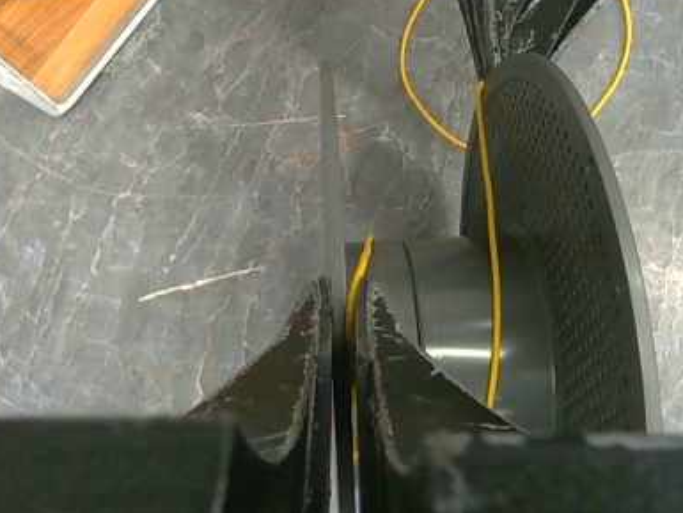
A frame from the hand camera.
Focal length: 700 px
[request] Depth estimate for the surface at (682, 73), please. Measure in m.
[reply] 0.333
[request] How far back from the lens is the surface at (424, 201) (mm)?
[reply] 349
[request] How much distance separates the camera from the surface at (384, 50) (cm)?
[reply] 36.0
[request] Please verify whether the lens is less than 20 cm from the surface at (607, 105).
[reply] No.
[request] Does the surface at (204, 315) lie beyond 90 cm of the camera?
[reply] No.
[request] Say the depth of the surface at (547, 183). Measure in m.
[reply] 0.187
